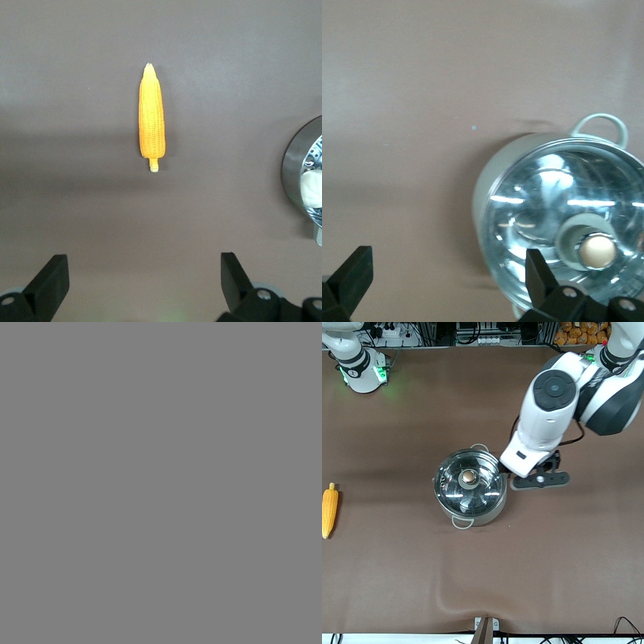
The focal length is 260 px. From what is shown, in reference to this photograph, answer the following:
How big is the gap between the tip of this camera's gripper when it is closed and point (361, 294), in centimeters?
5.3

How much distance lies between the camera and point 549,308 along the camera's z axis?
93mm

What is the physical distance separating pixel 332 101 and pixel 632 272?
1.709 ft

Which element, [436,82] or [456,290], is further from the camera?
[456,290]

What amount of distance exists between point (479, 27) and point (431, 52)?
8.9cm

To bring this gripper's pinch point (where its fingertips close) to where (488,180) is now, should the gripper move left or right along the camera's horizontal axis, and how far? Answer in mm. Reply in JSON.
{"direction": "right", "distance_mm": 29}

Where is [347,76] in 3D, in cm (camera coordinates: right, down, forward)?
(-22.8, -14.3, 42.1)

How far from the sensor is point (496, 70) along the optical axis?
1.443ft

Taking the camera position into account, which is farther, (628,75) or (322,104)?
(628,75)

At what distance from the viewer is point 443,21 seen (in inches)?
16.68

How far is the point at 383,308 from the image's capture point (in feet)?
1.563

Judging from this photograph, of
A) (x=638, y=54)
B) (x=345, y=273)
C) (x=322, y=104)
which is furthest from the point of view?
(x=638, y=54)

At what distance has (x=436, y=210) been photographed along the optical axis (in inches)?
18.15

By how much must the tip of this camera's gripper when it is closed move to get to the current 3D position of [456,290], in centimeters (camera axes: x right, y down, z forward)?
(-2.9, 18.1, 32.0)

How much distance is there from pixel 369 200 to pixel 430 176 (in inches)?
4.66

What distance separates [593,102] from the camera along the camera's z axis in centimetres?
45.9

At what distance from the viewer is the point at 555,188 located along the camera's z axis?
43.9 cm

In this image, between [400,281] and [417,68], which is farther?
[400,281]

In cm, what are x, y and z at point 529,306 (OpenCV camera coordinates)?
(6.1, 18.9, 33.9)

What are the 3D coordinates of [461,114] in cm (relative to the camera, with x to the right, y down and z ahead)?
(-3.6, -8.0, 44.4)

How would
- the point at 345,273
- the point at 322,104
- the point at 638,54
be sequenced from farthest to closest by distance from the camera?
the point at 638,54, the point at 322,104, the point at 345,273

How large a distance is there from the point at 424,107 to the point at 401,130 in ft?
0.182

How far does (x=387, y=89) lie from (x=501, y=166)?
23.8 cm

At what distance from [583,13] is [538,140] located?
0.254 metres

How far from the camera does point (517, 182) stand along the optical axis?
0.425 m

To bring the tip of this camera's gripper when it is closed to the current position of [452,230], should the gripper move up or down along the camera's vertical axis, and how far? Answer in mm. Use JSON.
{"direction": "down", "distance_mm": 62}

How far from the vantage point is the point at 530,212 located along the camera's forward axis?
43.7 cm
